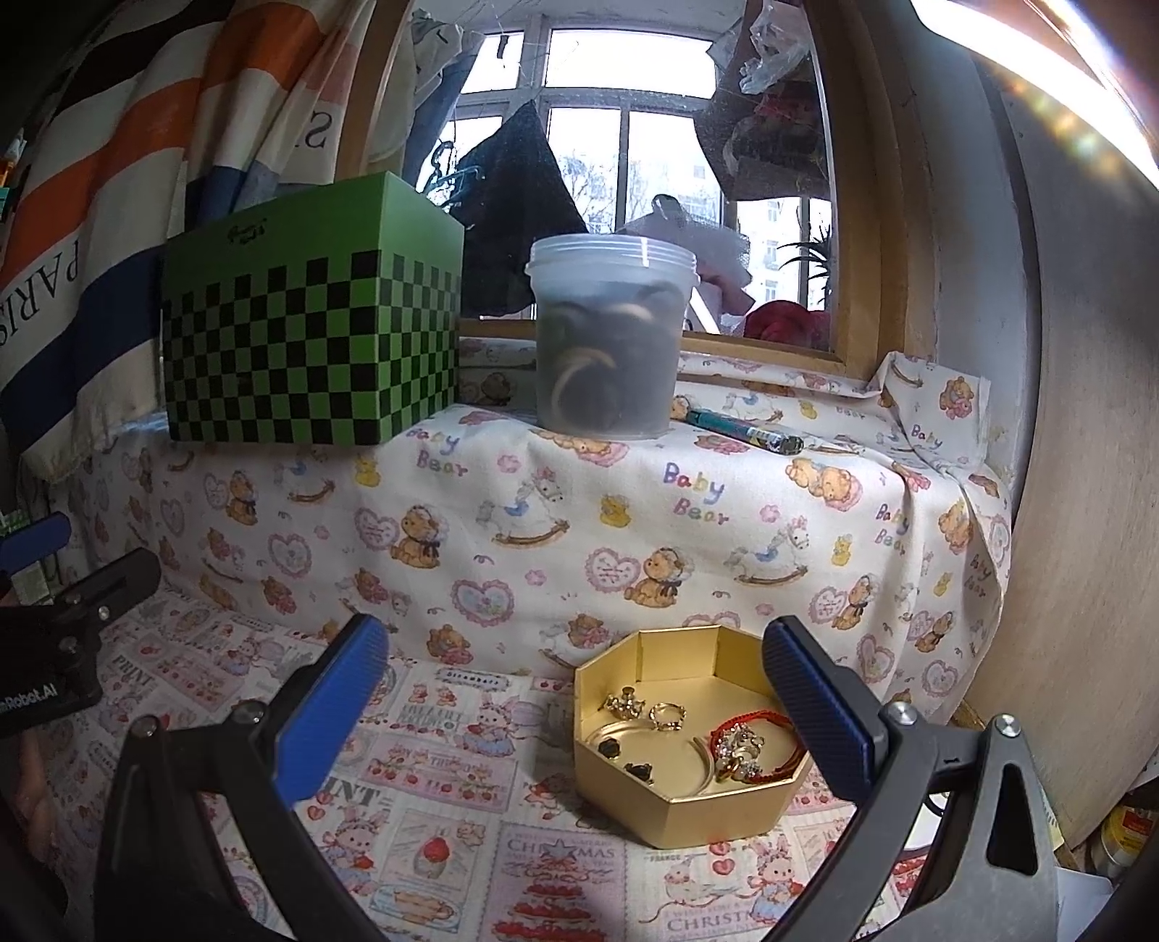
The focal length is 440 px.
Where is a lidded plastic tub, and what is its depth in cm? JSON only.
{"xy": [609, 334], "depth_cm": 21.1}
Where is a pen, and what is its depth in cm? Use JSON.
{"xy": [747, 432], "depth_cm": 24.0}
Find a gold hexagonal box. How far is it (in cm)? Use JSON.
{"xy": [656, 798], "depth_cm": 13.1}
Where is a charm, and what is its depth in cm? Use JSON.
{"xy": [754, 740], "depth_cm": 19.1}
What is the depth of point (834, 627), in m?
0.230
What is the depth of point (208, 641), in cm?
21.5
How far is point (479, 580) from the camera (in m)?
0.236
